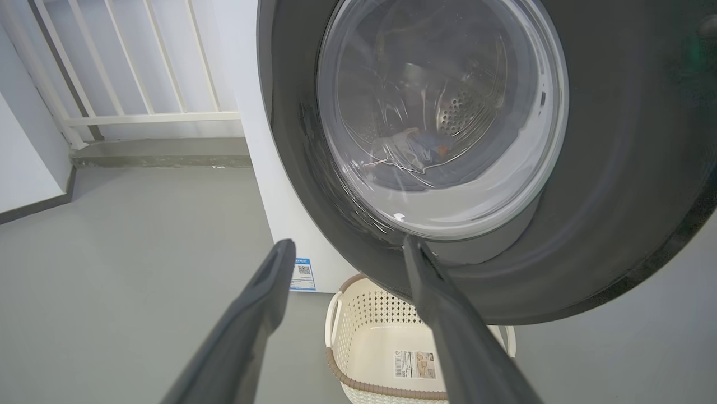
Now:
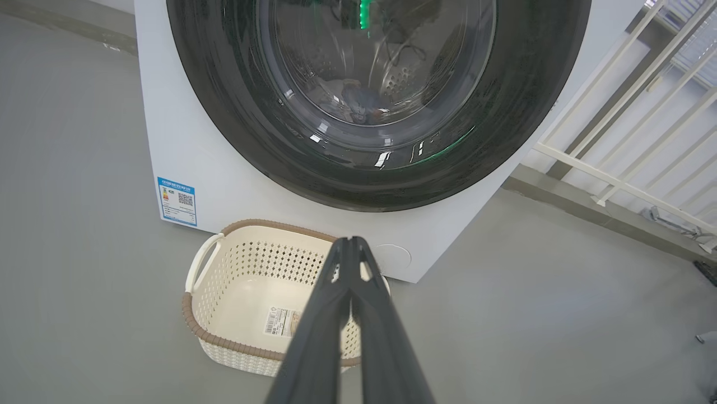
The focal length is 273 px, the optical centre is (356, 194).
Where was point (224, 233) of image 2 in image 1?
[342, 291]
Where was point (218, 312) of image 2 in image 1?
[353, 363]
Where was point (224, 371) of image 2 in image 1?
out of view
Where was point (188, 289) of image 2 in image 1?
[328, 345]
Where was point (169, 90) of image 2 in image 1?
[275, 187]
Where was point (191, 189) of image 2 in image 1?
[307, 260]
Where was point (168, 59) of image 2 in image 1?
[270, 164]
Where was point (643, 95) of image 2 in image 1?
out of view
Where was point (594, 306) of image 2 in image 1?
out of view
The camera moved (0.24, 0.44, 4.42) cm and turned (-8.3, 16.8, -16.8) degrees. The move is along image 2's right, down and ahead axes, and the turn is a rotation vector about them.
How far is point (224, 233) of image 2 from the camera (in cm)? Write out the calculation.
Match in image 1: (342, 291)
Lens distortion: small
Without the rotation = (342, 291) rotated by (8.3, -16.8, 16.8) degrees = (238, 234)
Parallax in x = 238 - 224 = 14 px
Pixels from centre = 238 - 356 = -118 px
Depth = (focal length * move right - pixels from centre * move ahead) / parallax = (273 * 0.24 - (-118) * 4.42) / 14 = (65.52 - (-521.56)) / 14 = 587.08 / 14 = 41.9 cm
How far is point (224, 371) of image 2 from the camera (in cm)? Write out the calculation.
Match in image 1: out of view, so can't triangulate
Estimated depth ≈ 39.9 cm
